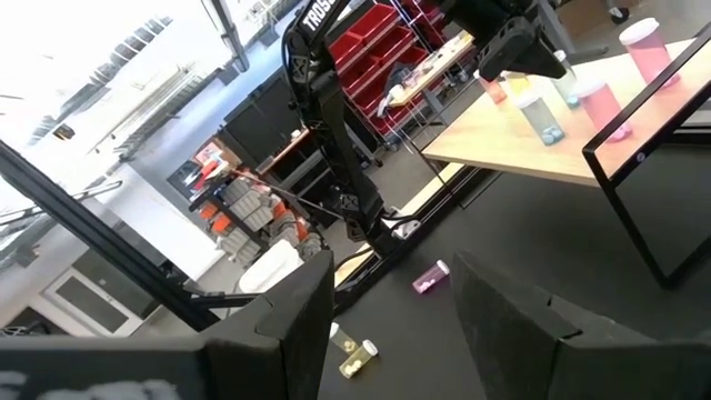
the point at (367, 373) depth estimate = 55 centimetres
the point at (113, 263) depth estimate = 62 centimetres
the point at (170, 100) depth estimate = 421 centimetres
